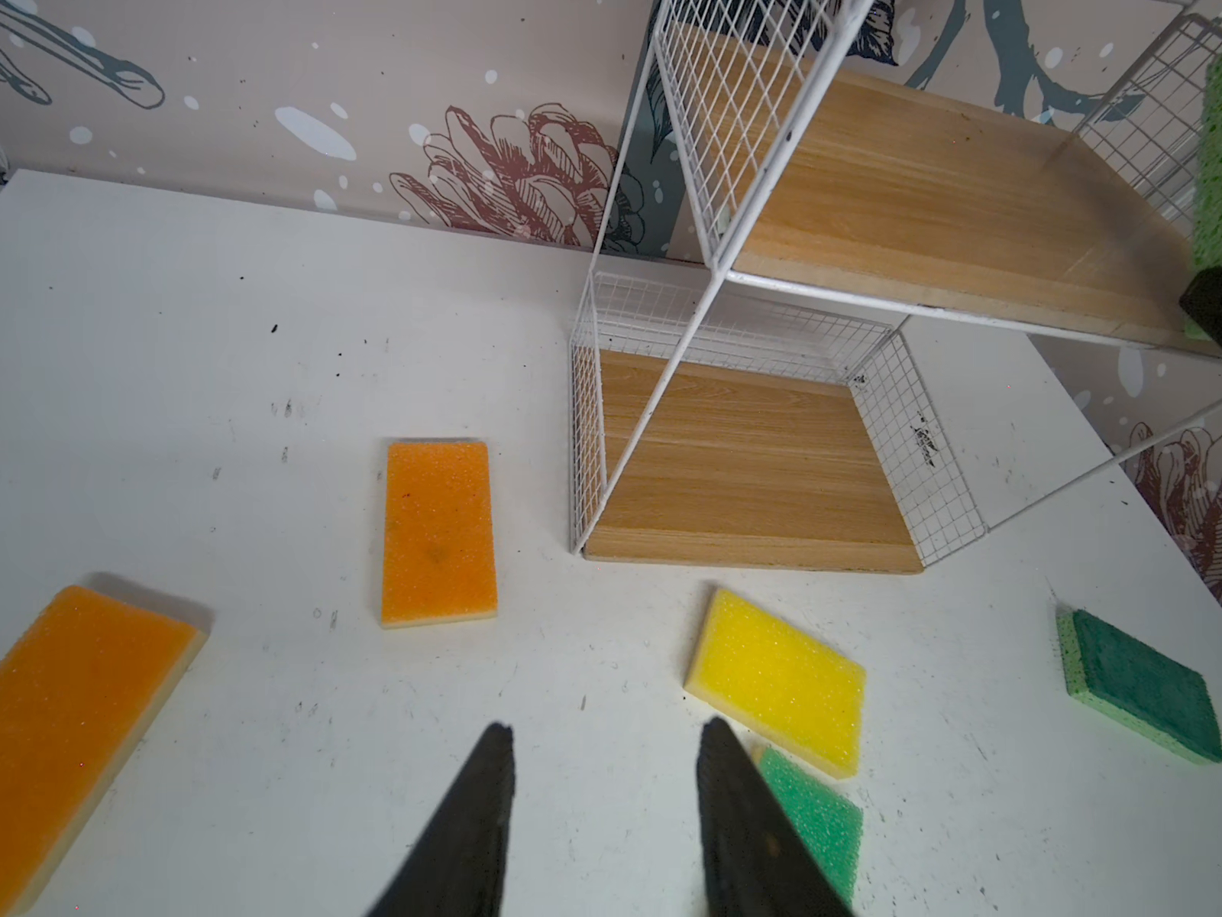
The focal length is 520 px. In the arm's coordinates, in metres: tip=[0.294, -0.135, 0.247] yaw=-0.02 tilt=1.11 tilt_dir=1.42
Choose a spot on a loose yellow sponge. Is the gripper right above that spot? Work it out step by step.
Loose yellow sponge: pixel (777, 682)
Where the gripper would land: (486, 815)
Offset right in the picture ~ 0.180 m
Offset up in the picture ~ 0.068 m
Picture right, in the arm's axes = (cos(yaw), sin(yaw)) = (cos(-0.02), sin(-0.02)) = (1.000, -0.020)
Picture up, in the arm's axes = (-sin(yaw), cos(yaw)) = (0.020, 1.000)
Move = offset right * picture right + offset up * picture up = 0.180 * (1.000, -0.020) + 0.068 * (0.020, 1.000) = (0.181, 0.064) m
Target = tip + move = (0.294, -0.135) + (0.181, 0.064) = (0.475, -0.071) m
Length of the move = sqrt(0.181**2 + 0.064**2) = 0.192 m
Lined up (within 0.02 m)? 0.192 >= 0.02, so no
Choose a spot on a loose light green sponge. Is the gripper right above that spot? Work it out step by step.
Loose light green sponge: pixel (814, 818)
Where the gripper would land: (486, 815)
Offset right in the picture ~ 0.188 m
Offset up in the picture ~ -0.003 m
Picture right, in the arm's axes = (cos(yaw), sin(yaw)) = (cos(-0.02), sin(-0.02)) = (1.000, -0.020)
Picture up, in the arm's axes = (-sin(yaw), cos(yaw)) = (0.020, 1.000)
Move = offset right * picture right + offset up * picture up = 0.188 * (1.000, -0.020) + (-0.003) * (0.020, 1.000) = (0.188, -0.007) m
Target = tip + move = (0.294, -0.135) + (0.188, -0.007) = (0.482, -0.142) m
Length of the move = sqrt(0.188**2 + (-0.007)**2) = 0.188 m
Lined up (within 0.02 m)? 0.188 >= 0.02, so no
